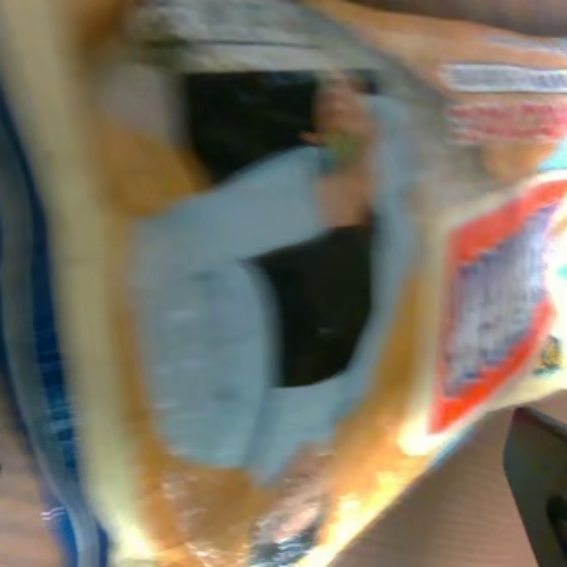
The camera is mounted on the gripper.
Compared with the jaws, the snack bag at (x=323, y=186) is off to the right.
